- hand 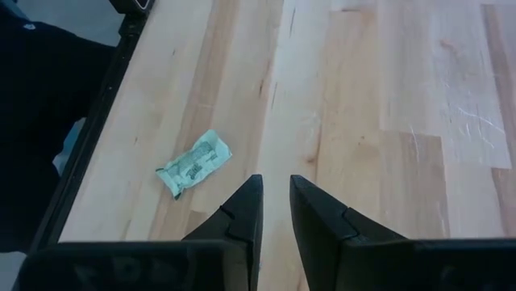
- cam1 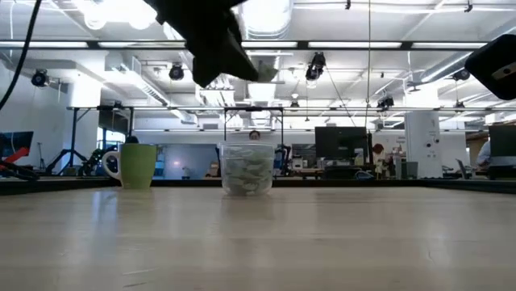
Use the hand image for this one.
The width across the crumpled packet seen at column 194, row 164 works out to 26mm.
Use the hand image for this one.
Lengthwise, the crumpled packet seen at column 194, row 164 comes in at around 54mm.
